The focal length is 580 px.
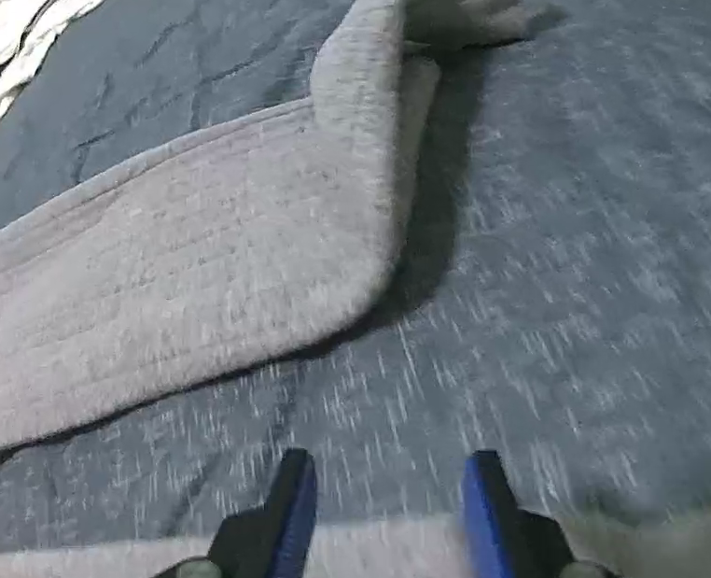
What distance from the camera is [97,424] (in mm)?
288

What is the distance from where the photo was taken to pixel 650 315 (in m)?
0.201

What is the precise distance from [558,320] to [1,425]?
1.012 feet

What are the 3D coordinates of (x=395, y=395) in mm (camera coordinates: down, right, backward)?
(43, 16, -230)

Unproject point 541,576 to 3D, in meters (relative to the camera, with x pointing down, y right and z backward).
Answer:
(0.044, 0.028, -0.078)

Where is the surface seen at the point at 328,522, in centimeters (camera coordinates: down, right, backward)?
(9.2, -1.1, -21.4)

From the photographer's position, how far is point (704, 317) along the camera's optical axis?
0.190m

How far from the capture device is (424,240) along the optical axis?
0.869ft

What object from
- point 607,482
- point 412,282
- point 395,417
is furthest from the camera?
point 412,282

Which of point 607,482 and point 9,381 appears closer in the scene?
point 607,482

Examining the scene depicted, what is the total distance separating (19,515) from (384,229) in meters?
0.269

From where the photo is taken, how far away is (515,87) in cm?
29.3

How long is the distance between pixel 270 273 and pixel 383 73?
10.6cm

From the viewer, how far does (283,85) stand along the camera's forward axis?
37.1cm

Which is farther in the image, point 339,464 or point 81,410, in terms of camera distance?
point 81,410

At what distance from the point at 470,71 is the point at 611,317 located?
0.175 meters

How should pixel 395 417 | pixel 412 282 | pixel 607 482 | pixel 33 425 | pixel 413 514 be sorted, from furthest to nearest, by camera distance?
pixel 33 425 > pixel 412 282 > pixel 395 417 > pixel 413 514 > pixel 607 482

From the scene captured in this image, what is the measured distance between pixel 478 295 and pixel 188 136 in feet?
0.713

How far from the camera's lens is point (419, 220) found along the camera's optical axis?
0.271 meters

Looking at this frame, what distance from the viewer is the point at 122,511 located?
0.255 metres

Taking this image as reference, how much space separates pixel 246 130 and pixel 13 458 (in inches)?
9.76

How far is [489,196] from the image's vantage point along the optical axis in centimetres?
26.3
